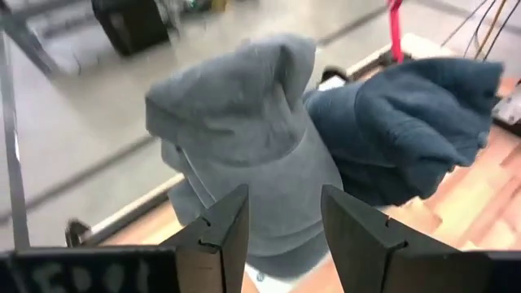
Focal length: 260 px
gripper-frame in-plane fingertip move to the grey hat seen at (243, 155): left by 3.0 cm; down by 4.0 cm
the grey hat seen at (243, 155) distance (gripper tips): 15.7 cm
